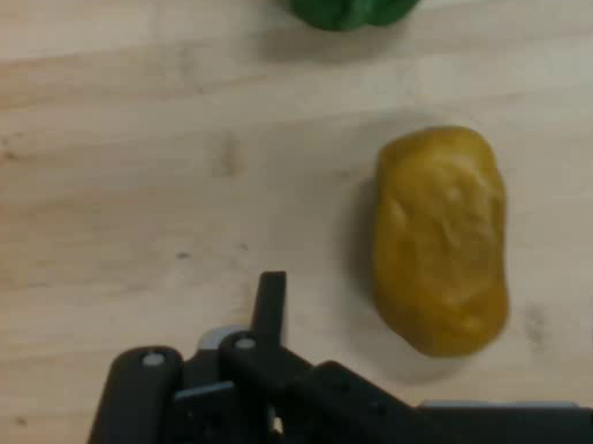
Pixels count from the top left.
Operator: How long is the lumpy yellow-brown potato, measured along its longest visible side?
Robot: Best guess, 0.093 meters.
Operator: Set the gripper width for the lumpy yellow-brown potato: how wide is it?
Robot: 0.052 meters or so.
Operator: Tell me how far into the scene the lumpy yellow-brown potato sits, measured from the camera.
Robot: Roughly 0.271 meters from the viewpoint.
